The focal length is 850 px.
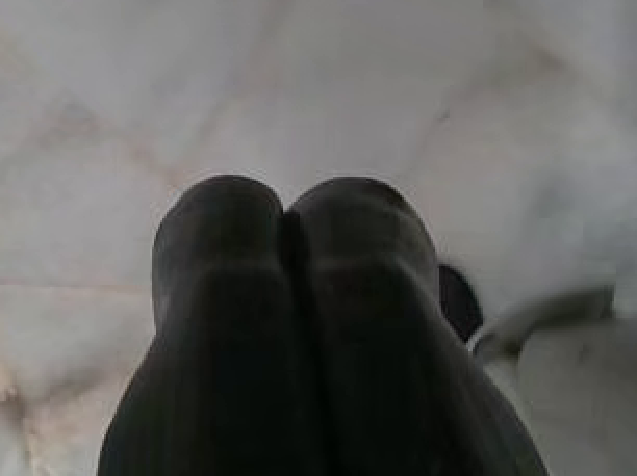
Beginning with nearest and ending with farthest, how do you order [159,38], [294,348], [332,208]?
[294,348] → [332,208] → [159,38]

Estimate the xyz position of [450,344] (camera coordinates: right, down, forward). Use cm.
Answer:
(1.0, 0.8, 7.1)

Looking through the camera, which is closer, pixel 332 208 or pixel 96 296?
pixel 332 208

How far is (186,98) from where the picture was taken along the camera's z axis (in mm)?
606

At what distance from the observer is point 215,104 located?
60.7 cm

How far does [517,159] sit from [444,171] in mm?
51

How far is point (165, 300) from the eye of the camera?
0.08m

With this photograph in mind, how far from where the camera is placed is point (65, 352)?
2.012 ft

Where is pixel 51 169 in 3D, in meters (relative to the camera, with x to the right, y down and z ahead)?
(-0.196, -0.050, 0.608)

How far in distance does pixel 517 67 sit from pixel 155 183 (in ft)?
0.88

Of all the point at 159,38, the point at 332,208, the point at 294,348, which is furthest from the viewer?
the point at 159,38

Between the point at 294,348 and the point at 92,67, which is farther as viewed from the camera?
the point at 92,67

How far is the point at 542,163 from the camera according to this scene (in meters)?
0.61

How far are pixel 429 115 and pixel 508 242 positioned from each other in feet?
0.34

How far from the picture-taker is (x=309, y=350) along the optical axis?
68 mm

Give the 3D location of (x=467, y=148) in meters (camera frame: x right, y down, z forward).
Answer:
(0.102, -0.063, 0.612)

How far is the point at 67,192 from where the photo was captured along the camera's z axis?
60.9 centimetres

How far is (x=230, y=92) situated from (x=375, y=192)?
0.53 meters

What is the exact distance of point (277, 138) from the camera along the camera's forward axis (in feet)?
2.00

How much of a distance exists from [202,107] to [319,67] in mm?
88

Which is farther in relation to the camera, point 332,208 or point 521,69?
point 521,69

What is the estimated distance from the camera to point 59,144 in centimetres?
60.7

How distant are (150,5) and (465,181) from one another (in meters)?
0.26
